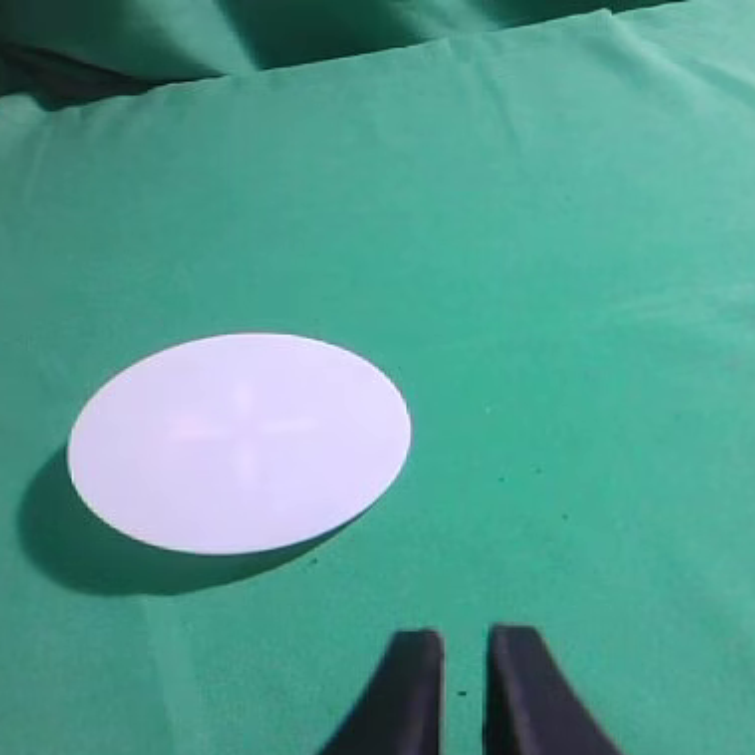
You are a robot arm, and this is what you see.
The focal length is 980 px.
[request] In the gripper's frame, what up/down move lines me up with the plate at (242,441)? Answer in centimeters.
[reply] 5.0 centimeters down
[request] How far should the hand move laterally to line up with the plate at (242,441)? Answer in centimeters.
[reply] 7.7 centimeters to the left
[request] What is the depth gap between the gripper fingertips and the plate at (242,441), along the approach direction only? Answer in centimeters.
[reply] 22.2 centimeters
